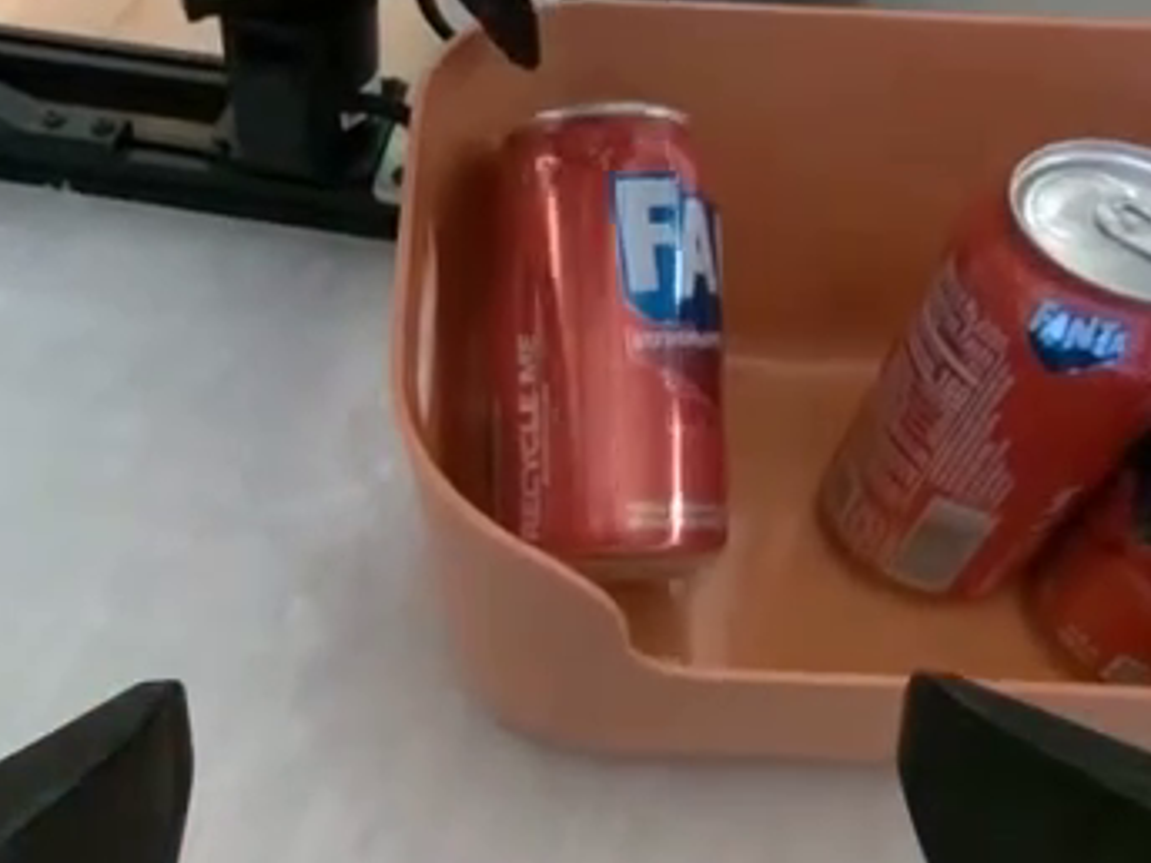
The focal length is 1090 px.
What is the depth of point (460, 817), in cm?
30.1
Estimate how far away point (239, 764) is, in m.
0.308
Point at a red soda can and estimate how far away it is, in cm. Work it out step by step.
Location: (607, 306)
Edges: (597, 105), (612, 576)
Span in the image = sqrt((612 - 597)^2 + (576 - 105)^2) = 471 px
Actual span: about 12.4 cm
Distance = focal length * actual span / span in the image = 1090 * 12.4 / 471 = 28.7 cm
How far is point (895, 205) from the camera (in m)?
0.335
